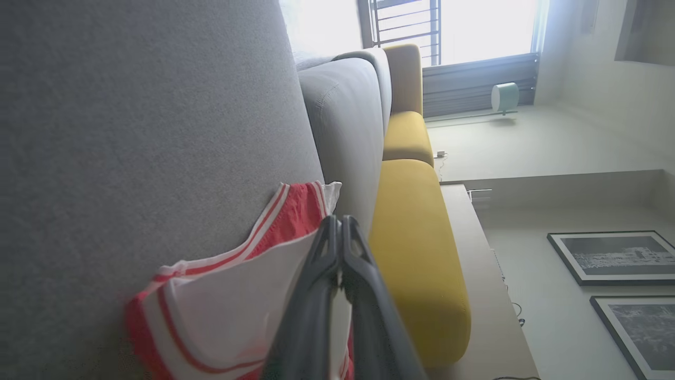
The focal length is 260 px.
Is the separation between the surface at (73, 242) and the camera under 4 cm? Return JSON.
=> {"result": false}
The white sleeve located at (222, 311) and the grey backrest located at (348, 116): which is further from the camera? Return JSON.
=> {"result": "grey backrest"}
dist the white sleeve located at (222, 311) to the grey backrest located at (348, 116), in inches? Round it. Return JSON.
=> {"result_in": 24}
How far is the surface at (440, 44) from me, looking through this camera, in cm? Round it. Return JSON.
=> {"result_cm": 331}
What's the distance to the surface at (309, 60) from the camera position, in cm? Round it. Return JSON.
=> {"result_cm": 146}
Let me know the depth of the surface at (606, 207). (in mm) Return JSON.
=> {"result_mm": 1761}
